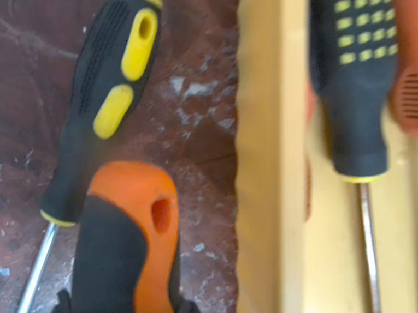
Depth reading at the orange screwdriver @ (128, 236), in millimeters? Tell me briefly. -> Maybe 77 millimetres.
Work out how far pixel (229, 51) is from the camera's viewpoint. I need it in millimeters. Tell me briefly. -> 153 millimetres or so.
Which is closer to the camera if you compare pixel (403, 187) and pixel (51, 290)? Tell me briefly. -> pixel (51, 290)
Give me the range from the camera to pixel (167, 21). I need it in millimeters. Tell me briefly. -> Its depth is about 144 millimetres.
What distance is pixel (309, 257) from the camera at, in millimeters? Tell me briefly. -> Looks like 169 millimetres.
